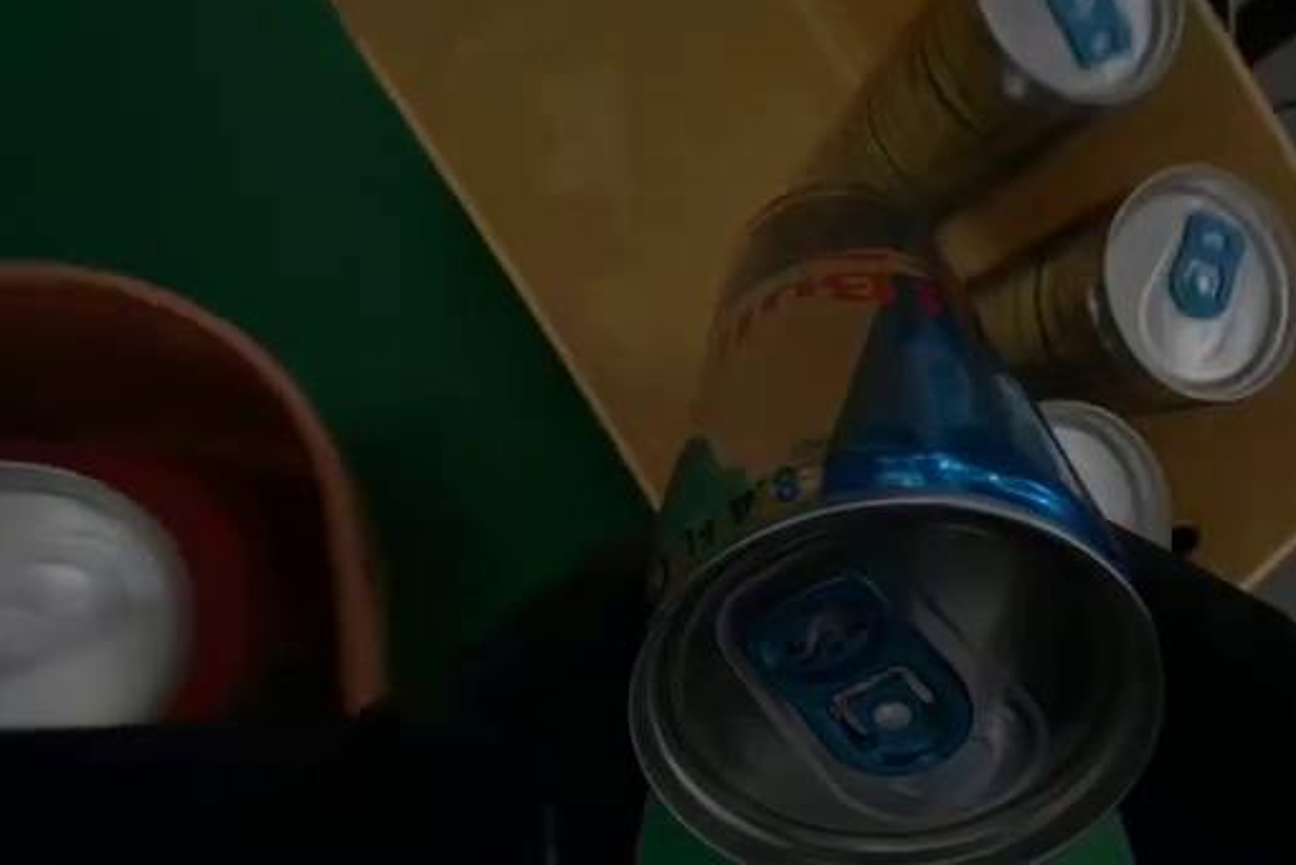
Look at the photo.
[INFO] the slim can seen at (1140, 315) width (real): 6 cm
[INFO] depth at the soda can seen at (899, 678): 8 cm
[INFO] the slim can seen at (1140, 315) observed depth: 18 cm
